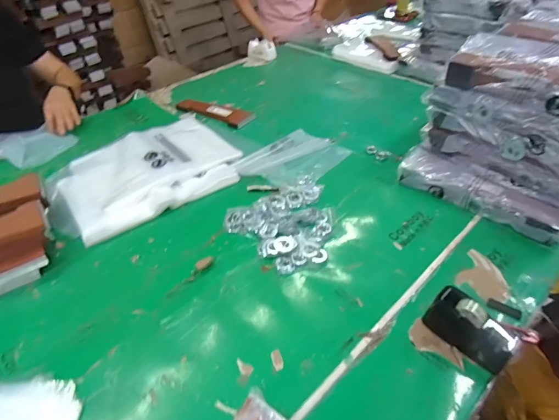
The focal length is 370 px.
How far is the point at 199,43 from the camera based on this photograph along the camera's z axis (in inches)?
95.47

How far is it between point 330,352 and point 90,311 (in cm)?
38.4

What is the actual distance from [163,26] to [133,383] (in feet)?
7.626

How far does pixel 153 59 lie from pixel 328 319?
232.8 centimetres

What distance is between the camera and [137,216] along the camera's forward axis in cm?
73.0

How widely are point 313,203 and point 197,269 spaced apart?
0.873ft

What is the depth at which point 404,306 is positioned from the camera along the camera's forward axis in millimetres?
572

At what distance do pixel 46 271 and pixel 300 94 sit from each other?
83.0cm

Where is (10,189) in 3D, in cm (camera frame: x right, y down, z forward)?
(-50.9, -3.9, 69.3)

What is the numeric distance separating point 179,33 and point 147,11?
207 mm

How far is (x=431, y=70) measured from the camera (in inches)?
43.78

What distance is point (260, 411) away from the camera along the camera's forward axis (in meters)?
0.430

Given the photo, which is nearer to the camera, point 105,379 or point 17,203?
point 105,379

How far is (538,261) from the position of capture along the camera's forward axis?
2.101 ft

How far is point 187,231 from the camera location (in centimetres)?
71.5

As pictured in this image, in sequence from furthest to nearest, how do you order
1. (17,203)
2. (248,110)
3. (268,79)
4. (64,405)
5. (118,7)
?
(118,7) → (268,79) → (248,110) → (17,203) → (64,405)

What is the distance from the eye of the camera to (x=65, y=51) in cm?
170.8

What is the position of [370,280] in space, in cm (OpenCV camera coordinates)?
(15.3, 11.8, 61.5)

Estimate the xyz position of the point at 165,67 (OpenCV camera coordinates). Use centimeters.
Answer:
(-74.5, -93.2, 239.9)

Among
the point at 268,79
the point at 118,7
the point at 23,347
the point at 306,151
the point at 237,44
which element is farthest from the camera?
the point at 237,44

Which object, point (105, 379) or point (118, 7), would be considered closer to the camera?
point (105, 379)

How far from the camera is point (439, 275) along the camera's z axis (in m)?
0.622

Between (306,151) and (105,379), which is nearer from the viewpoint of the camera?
(105,379)
